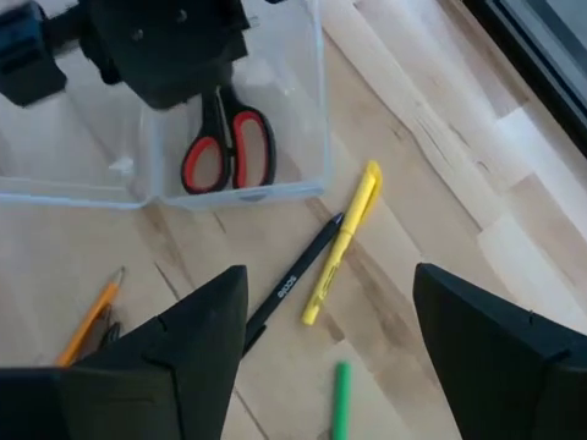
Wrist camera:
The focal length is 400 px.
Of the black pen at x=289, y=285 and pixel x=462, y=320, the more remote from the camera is the black pen at x=289, y=285.
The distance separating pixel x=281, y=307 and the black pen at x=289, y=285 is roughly 1.8 cm.
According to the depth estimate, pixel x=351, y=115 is 33.7 cm from the camera.
